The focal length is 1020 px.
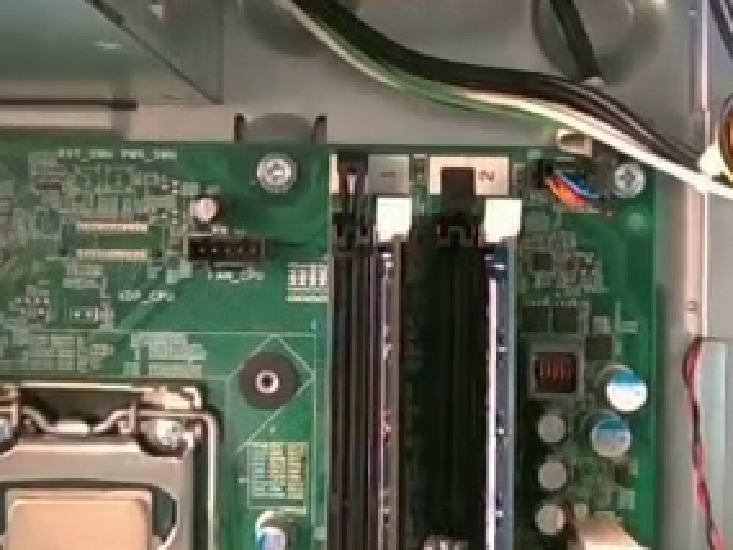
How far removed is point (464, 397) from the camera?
0.198 m

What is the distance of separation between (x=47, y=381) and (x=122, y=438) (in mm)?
20

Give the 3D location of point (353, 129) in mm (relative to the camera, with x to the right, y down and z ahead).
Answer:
(-3, -31, 217)

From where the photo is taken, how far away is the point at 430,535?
19.8cm

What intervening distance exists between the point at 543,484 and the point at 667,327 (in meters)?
0.046

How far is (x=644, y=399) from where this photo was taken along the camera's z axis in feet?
0.677

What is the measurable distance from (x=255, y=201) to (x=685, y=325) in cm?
9.6

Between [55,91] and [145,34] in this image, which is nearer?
[145,34]

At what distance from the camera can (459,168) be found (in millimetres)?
205

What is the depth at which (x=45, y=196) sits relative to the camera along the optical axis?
0.211 m

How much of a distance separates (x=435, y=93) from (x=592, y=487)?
0.085 metres

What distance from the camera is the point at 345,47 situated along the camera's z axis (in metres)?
0.202

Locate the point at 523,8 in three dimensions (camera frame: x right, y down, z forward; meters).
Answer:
(0.034, -0.057, 0.217)

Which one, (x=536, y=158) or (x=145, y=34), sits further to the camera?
(x=536, y=158)

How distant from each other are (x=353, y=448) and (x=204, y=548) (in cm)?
4.0

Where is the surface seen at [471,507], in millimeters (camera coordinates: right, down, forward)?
(20, 44, 197)

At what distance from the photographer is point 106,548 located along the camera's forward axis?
20.9 centimetres

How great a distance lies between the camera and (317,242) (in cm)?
21.1

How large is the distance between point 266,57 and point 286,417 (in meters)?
0.076

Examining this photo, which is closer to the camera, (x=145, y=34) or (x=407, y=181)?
(x=145, y=34)

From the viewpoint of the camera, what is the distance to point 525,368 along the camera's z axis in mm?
208
